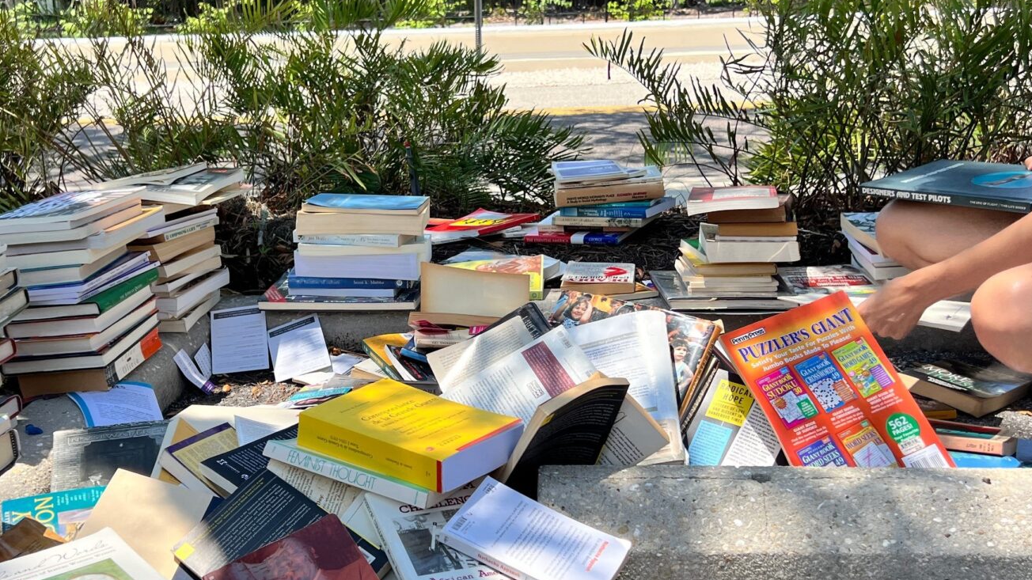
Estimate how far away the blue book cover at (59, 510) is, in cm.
234.8
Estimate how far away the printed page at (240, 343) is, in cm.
360.5
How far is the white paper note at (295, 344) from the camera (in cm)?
349.6
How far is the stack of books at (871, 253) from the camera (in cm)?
340.8
